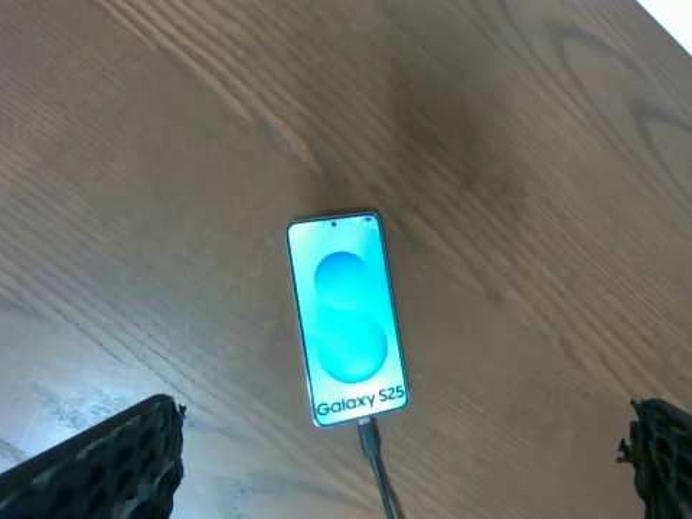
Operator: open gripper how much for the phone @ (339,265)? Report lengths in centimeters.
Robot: Somewhere near 6.8 cm.
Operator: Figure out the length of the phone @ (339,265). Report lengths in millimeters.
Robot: 144 mm.
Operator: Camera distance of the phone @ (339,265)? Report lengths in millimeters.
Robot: The depth is 338 mm.
